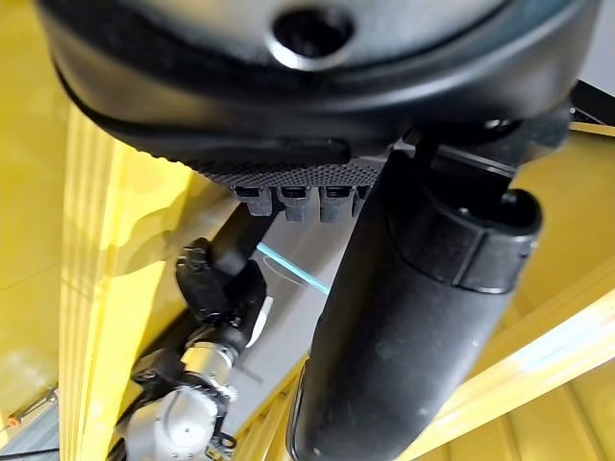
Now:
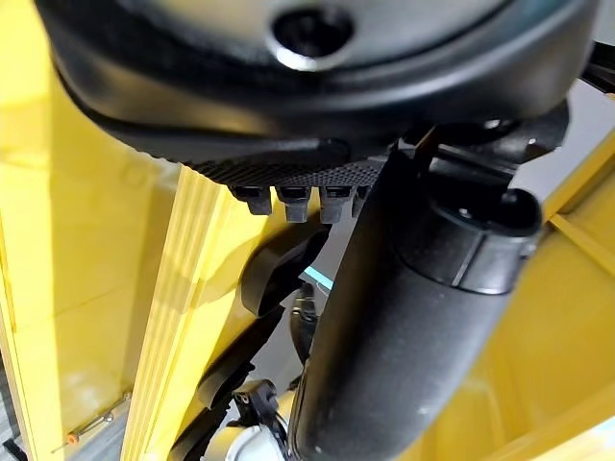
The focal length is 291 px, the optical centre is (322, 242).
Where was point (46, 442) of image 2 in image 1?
out of view
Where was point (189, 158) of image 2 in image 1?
on the gripper
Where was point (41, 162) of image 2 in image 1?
out of view
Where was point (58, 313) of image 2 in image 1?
out of view
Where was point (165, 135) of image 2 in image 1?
on the gripper
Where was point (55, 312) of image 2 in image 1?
out of view
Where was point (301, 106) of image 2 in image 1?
on the gripper
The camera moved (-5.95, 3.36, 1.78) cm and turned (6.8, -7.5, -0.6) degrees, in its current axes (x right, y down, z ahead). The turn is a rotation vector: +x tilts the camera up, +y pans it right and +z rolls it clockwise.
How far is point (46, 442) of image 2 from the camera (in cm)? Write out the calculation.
In image 1: out of view, so can't triangulate
Depth ≈ 83.6 cm
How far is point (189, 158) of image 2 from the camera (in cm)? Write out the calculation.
In image 1: it moves with the camera, so can't triangulate
Depth ≈ 7.5 cm
